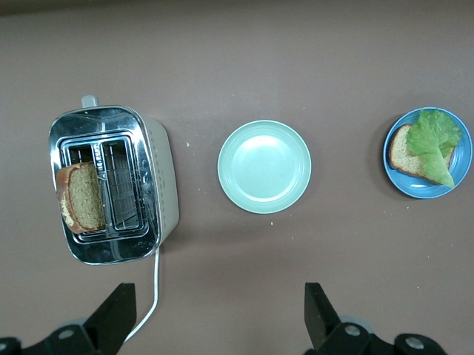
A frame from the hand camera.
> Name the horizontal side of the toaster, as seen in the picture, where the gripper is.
right
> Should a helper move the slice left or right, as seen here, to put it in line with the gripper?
right
